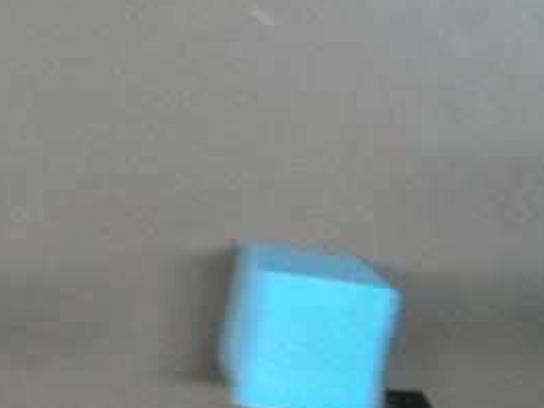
(1) How far apart are the block seen at (308, 332) and the spot at (355, 246) in real space, point to point? Give it in millimeters. Reply in plain English.
Solution: As the crow flies, the block seen at (308, 332) to the spot at (355, 246) is 82 millimetres.
(2) Check whether the spot at (369, 242) lies at a greater depth than the block seen at (308, 332).
Solution: yes
(3) Give me the range from the camera to the spot at (242, 34). Give it in millimeters. Reply in plain English.
Solution: The photo places the spot at (242, 34) at a depth of 380 millimetres.
(4) The spot at (184, 27) closer than 700 millimetres to the lens?
Solution: yes
(5) How far apart, point to point, are the spot at (44, 99) and the spot at (417, 361)? Give it in millimeters. Reply in plain English.
Solution: From the spot at (44, 99) to the spot at (417, 361) it is 226 millimetres.
